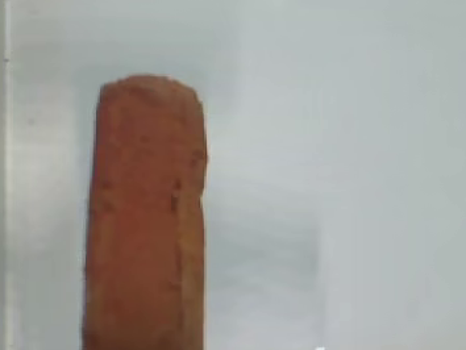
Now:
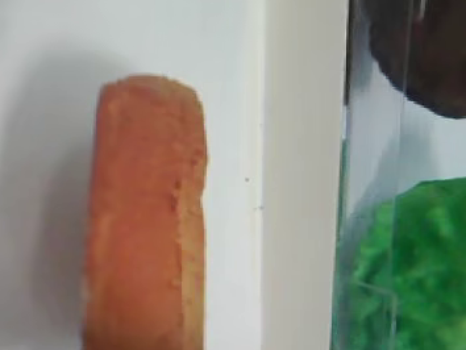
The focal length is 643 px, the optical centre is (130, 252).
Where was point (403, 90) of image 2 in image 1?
out of view
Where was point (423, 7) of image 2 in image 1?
out of view
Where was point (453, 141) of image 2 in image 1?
out of view
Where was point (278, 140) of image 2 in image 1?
out of view
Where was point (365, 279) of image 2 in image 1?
out of view
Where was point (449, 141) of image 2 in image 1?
out of view
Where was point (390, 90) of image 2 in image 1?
out of view
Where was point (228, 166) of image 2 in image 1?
out of view
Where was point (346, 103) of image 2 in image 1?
out of view
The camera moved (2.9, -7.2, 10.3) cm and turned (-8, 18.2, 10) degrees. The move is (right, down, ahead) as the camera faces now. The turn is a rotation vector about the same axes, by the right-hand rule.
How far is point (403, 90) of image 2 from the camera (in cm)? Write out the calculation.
Same point in image 1: out of view, so can't triangulate
Estimated depth ≈ 19.4 cm
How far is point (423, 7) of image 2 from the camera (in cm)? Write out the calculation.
Same point in image 1: out of view, so can't triangulate
Estimated depth ≈ 18.2 cm
